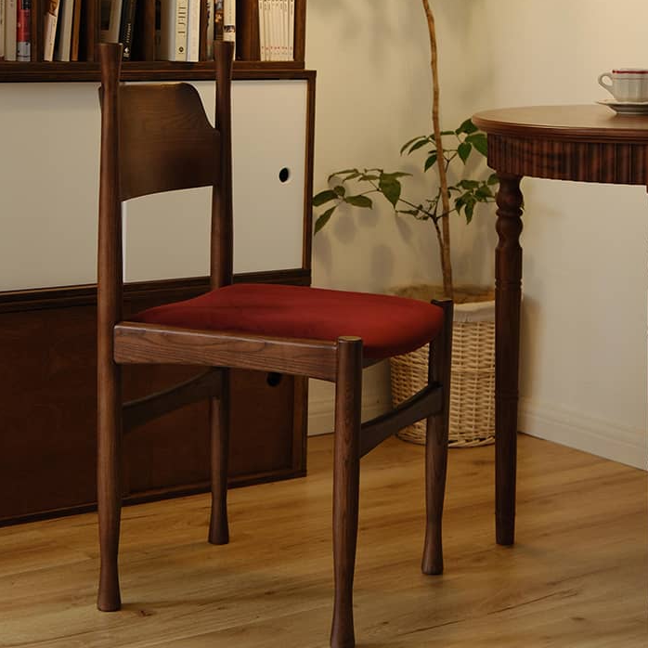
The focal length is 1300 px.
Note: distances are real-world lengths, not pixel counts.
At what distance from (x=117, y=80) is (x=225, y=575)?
846 millimetres

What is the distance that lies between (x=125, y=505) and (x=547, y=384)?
42.2 inches

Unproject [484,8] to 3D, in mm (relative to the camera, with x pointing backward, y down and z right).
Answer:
(-3107, -759, 386)

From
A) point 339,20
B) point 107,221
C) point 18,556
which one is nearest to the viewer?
point 107,221

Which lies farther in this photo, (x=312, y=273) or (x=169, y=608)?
(x=312, y=273)

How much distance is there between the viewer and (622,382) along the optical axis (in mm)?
2854

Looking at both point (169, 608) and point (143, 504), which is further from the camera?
point (143, 504)

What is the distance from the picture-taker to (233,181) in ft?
8.40

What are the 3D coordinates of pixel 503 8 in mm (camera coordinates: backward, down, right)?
(-3052, -746, 425)

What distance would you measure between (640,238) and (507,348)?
2.14 feet

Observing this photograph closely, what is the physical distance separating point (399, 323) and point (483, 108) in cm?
131

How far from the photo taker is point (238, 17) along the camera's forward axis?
2.57 metres

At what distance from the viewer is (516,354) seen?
89.8 inches

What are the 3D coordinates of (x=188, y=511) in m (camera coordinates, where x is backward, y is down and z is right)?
(-2.51, 0.36, -0.26)

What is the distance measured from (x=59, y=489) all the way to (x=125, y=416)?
1.65 feet

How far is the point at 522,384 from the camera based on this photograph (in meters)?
3.12

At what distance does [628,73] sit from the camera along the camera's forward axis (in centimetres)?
206

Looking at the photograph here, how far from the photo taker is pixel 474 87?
3.16 meters

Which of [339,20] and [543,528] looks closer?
[543,528]

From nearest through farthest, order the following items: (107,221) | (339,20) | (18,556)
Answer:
(107,221) < (18,556) < (339,20)

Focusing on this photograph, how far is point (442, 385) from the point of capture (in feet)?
7.03

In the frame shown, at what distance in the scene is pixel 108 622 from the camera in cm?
199

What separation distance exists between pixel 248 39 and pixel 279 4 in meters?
0.10
